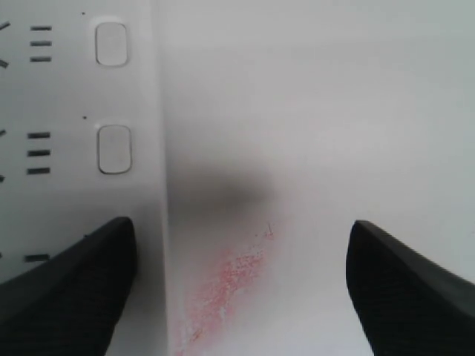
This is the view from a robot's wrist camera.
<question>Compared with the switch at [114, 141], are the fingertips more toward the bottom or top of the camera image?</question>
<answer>bottom</answer>
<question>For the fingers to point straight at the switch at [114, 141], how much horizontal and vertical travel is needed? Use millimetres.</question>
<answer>45 left, 35 up</answer>
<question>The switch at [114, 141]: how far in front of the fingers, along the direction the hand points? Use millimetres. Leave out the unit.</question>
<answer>24</answer>
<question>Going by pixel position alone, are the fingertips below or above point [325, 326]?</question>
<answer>above</answer>
